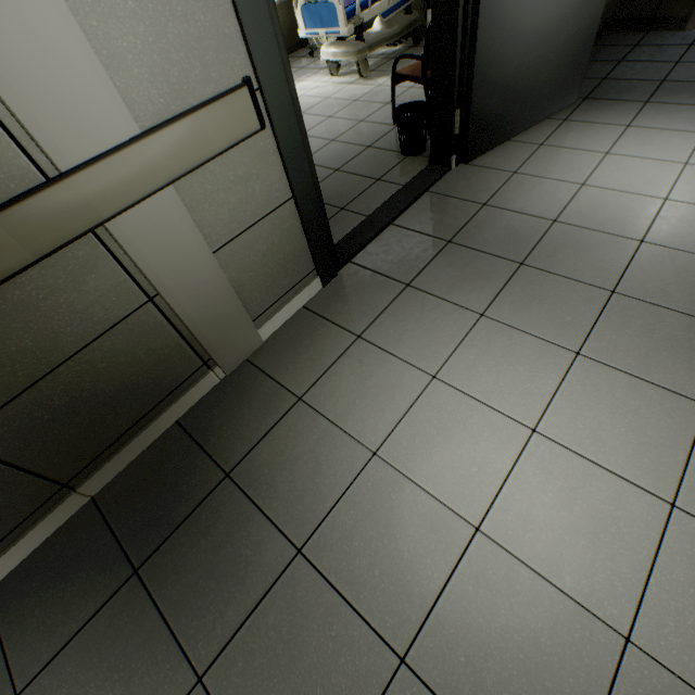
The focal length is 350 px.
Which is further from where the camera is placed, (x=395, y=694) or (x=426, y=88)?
(x=426, y=88)

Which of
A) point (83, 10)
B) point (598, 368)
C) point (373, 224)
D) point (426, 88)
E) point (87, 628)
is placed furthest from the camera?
point (426, 88)

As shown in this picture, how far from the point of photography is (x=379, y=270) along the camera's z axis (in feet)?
7.72

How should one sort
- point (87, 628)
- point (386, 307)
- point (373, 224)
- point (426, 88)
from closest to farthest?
point (87, 628) < point (386, 307) < point (373, 224) < point (426, 88)

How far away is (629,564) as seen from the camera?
3.93ft

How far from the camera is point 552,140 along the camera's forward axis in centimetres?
299

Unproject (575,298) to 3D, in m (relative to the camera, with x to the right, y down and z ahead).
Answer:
(1.26, -0.27, 1.93)

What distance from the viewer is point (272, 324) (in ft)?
7.00

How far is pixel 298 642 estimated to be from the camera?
1.23 meters

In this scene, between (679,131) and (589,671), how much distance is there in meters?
3.68

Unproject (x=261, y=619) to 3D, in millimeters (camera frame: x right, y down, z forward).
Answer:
(-319, 1005, 1284)

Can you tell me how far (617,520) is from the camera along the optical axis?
128 centimetres

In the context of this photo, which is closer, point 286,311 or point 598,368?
point 598,368

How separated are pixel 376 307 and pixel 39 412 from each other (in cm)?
168

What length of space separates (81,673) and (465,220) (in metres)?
3.07

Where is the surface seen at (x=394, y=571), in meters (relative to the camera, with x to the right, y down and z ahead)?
(0.18, 0.84, 1.30)

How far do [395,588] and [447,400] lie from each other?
2.67ft

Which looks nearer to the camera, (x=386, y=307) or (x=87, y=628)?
(x=87, y=628)

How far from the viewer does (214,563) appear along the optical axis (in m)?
1.43

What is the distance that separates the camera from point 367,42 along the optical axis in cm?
475

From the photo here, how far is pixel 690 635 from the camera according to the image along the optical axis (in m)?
1.07

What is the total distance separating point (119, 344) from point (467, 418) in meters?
1.59

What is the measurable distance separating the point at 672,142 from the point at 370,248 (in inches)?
97.5
